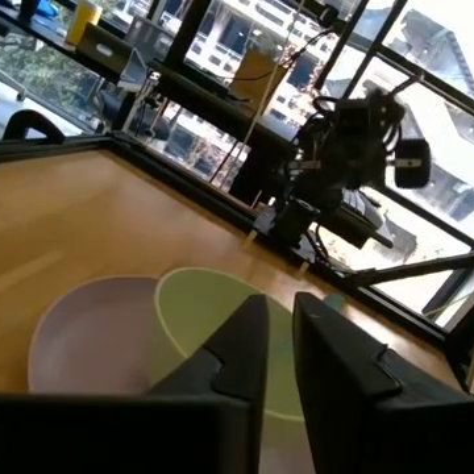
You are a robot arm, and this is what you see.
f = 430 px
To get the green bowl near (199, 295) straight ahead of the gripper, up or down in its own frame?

It's down in the gripper's frame.

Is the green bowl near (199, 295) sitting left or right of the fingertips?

left

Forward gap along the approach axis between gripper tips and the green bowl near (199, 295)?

218 millimetres more.

